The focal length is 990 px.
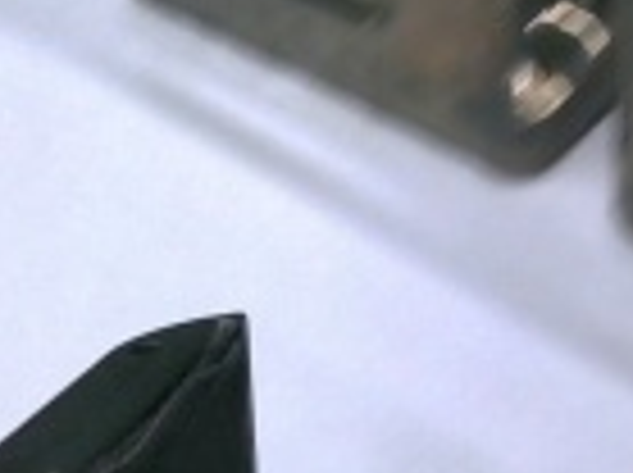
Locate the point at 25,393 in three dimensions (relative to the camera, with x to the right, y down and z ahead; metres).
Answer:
(-0.056, 0.032, 0.215)

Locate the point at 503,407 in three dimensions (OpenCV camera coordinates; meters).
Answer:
(0.035, 0.032, 0.183)

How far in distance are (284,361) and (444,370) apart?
3.3cm

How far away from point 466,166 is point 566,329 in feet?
0.178

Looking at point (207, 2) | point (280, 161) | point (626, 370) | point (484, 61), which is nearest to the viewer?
point (626, 370)

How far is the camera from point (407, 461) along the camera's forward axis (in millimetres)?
181

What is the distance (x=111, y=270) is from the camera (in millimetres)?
233

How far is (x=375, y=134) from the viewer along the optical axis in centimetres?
24.5

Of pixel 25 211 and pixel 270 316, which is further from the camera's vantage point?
pixel 25 211

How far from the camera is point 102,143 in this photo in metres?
0.265

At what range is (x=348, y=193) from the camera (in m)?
0.233

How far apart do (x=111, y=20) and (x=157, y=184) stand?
0.075m

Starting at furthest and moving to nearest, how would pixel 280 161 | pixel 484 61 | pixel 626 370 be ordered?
pixel 280 161 → pixel 484 61 → pixel 626 370

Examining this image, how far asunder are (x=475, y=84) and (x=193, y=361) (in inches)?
5.46

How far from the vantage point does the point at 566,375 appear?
0.606 ft

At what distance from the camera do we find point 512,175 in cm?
22.4

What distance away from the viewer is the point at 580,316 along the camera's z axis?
0.193 m

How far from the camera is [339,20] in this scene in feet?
0.761

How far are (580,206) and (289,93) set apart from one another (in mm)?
86

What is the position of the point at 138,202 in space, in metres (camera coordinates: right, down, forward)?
(-0.039, -0.008, 0.247)

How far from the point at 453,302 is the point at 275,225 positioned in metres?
0.048

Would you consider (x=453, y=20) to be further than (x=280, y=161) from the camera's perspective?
No

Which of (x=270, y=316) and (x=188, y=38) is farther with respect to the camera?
(x=188, y=38)
